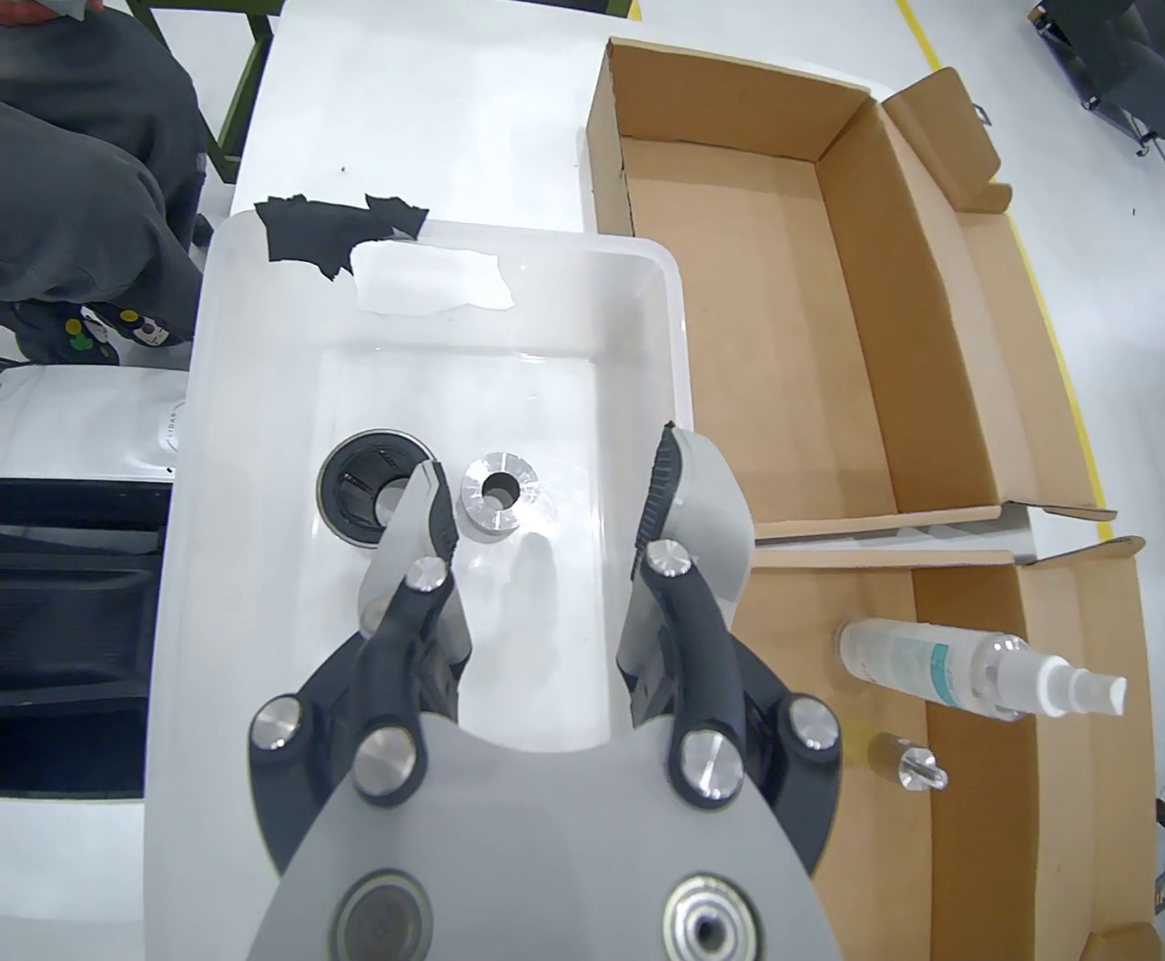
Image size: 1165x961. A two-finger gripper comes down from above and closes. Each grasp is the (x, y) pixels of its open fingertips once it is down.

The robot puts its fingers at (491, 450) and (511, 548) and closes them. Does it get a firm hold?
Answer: Yes

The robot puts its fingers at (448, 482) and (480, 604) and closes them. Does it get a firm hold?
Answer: No

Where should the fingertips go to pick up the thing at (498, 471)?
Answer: [[497, 437], [498, 562]]

